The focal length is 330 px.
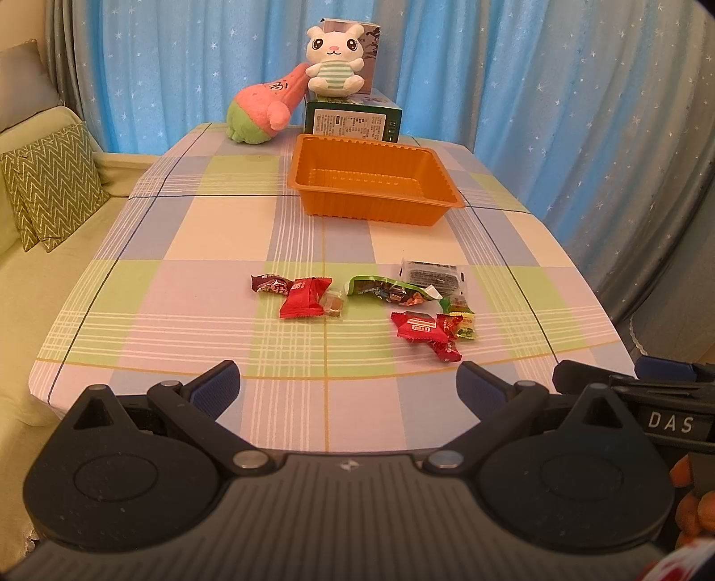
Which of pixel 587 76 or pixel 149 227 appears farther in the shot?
pixel 587 76

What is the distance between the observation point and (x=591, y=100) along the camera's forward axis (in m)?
0.745

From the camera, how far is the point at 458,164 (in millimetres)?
775

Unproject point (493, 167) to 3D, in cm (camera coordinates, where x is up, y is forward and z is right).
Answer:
(39.8, 102.6, 49.7)

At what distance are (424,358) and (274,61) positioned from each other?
1.000 m

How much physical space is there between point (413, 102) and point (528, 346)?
86.3 cm

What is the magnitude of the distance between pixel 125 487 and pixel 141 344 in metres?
0.323

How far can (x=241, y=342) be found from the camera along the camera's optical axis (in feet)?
1.095

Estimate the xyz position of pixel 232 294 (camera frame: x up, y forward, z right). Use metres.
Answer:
(-0.013, 0.380, -0.139)

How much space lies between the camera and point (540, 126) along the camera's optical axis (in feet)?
2.737

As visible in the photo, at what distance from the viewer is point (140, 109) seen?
3.360 feet

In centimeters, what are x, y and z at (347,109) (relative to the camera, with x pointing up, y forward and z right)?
(35.8, 62.6, -0.3)

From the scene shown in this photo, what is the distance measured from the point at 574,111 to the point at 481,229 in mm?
704

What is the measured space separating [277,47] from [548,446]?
1.135 meters

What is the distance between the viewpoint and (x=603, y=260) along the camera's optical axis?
1028 mm

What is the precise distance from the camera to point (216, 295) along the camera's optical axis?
0.375 m

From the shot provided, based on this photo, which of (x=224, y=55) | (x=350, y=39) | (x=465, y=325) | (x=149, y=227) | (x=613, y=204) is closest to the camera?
(x=465, y=325)

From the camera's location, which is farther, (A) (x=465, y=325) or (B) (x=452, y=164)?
(B) (x=452, y=164)

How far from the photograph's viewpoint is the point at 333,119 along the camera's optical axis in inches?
25.06

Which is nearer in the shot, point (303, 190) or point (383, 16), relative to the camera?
point (303, 190)

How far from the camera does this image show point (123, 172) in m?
1.045

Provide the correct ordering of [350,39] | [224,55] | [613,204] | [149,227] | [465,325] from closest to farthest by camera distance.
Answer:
[465,325] < [149,227] < [350,39] < [224,55] < [613,204]

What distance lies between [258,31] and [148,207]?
0.712 metres
